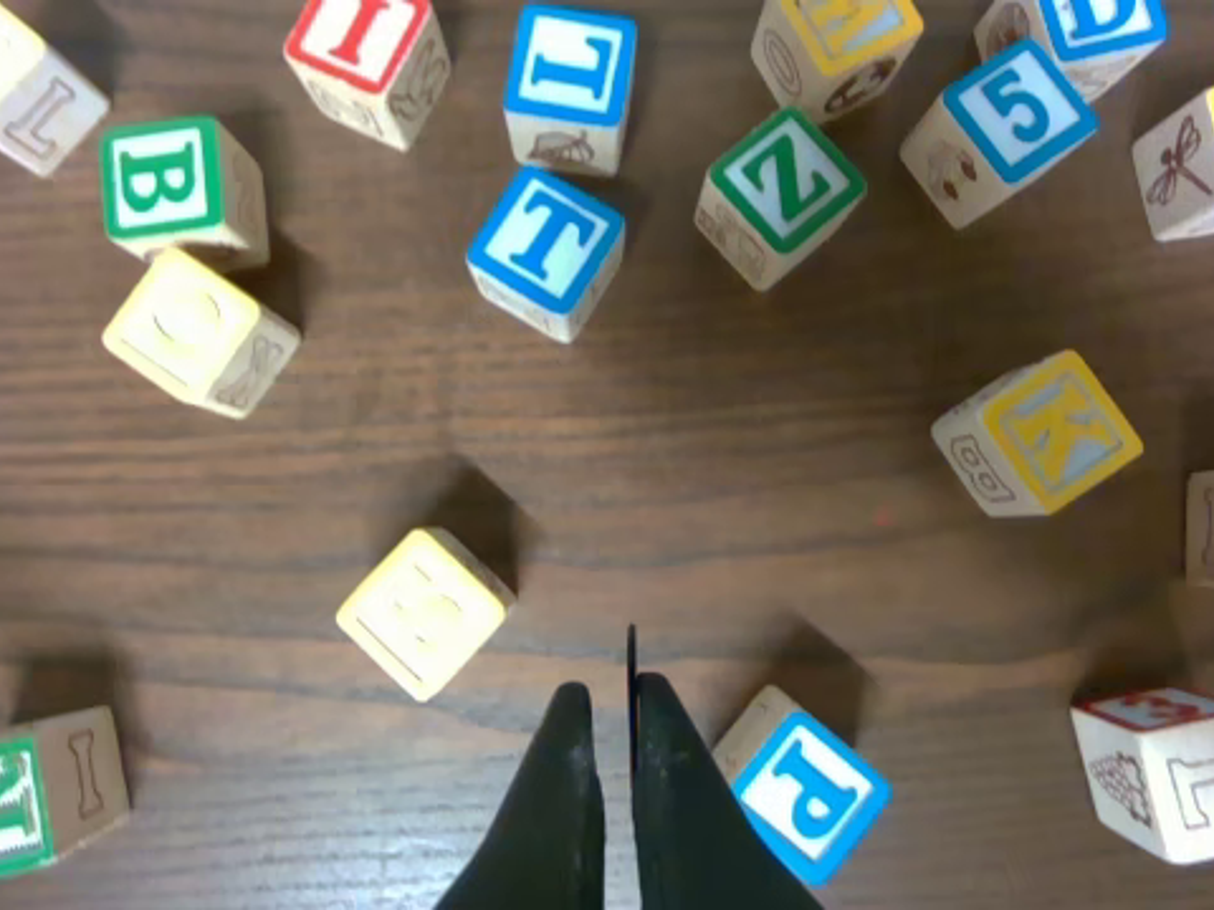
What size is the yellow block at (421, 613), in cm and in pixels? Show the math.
Real span: about 3.3 cm
Opposite edges: (377, 663), (472, 559)
Span in pixels = sqrt((472 - 377)^2 + (663 - 559)^2) = 141 px
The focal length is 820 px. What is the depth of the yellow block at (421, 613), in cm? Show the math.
Depth = focal length * real span / span in pixels = 820 * 3.3 / 141 = 19.2 cm
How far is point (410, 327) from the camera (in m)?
0.23
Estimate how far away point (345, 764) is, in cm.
21.9
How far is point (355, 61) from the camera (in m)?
0.21
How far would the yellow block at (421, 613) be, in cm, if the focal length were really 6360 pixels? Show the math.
Depth = focal length * real span / span in pixels = 6360 * 3.3 / 141 = 148.9 cm
